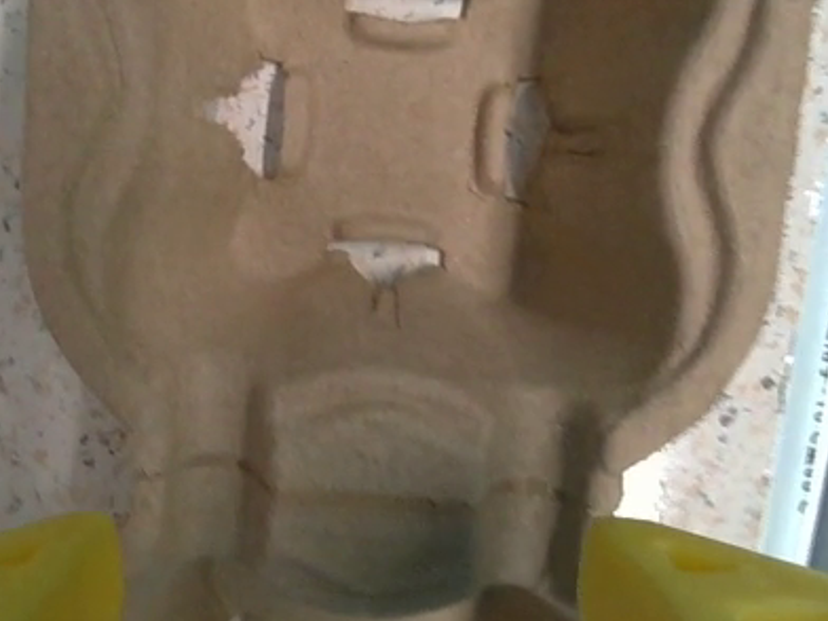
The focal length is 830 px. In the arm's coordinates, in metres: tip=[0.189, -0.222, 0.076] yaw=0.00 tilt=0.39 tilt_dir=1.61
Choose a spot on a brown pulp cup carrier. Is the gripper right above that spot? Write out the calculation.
Brown pulp cup carrier: pixel (383, 453)
Spot straight below the gripper: (352, 490)
Error right in the image: about 0.004 m
Error up in the image: about 0.005 m
Image right, in the arm's axes = (cos(yaw), sin(yaw)) = (cos(0.00), sin(0.00)) = (1.000, 0.000)
Image up, in the arm's axes = (-sin(yaw), cos(yaw)) = (0.000, 1.000)
Move = error right * image right + error up * image up = 0.004 * (1.000, 0.000) + 0.005 * (0.000, 1.000) = (0.004, 0.005) m
New position = tip + move = (0.189, -0.222) + (0.004, 0.005) = (0.193, -0.217) m
Length of the move = sqrt(0.004^2 + 0.005^2) = 0.006 m
Lined up (within 0.02 m)? 0.006 < 0.02, so yes
